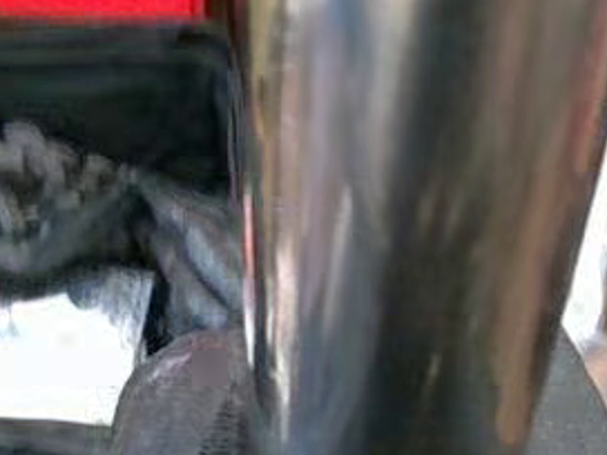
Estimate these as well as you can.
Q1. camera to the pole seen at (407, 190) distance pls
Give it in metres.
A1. 0.069m

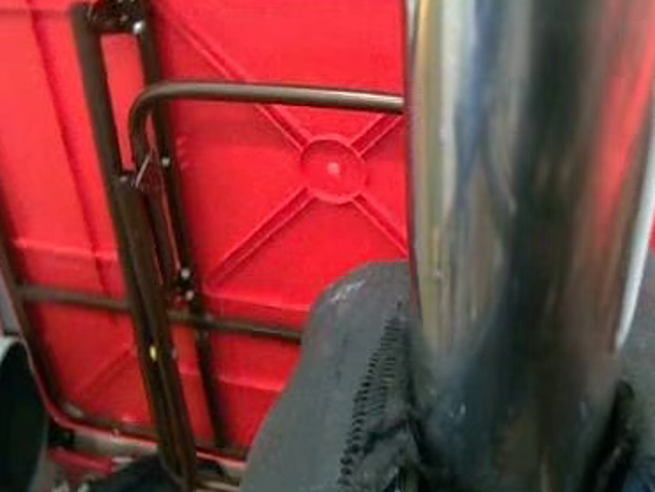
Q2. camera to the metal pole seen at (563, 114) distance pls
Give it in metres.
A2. 0.066m

